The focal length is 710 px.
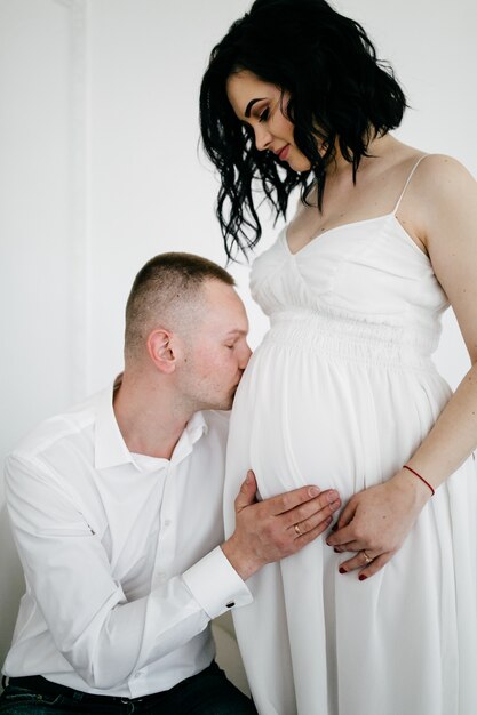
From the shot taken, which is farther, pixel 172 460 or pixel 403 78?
pixel 403 78

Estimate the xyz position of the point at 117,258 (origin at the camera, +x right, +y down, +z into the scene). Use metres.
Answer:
(-0.49, -0.40, 2.84)

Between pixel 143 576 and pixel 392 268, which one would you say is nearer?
pixel 392 268

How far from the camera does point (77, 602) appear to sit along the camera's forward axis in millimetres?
1245

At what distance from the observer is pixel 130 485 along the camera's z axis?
142 cm

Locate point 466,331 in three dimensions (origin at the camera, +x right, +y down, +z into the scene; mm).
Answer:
(361, -41, 1125)

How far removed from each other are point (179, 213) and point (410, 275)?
74.8 inches

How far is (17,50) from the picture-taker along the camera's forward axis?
2479mm

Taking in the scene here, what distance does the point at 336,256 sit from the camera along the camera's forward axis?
1.18 m

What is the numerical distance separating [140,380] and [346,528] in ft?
1.84

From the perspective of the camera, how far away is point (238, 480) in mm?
1290

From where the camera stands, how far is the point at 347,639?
3.82 feet

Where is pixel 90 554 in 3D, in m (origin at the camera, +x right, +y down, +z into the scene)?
(-0.27, 0.36, 1.28)

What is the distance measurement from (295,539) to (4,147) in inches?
73.0

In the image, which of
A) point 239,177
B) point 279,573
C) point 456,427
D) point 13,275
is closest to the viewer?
point 456,427

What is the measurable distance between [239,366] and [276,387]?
220mm

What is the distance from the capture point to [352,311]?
118 cm

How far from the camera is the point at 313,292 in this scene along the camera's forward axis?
121 cm

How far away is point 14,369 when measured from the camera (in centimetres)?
251

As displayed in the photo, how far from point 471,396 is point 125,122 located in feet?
7.08

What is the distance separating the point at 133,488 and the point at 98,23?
2125mm

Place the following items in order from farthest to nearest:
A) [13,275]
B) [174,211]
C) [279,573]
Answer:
[174,211], [13,275], [279,573]

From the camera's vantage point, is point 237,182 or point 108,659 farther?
point 237,182
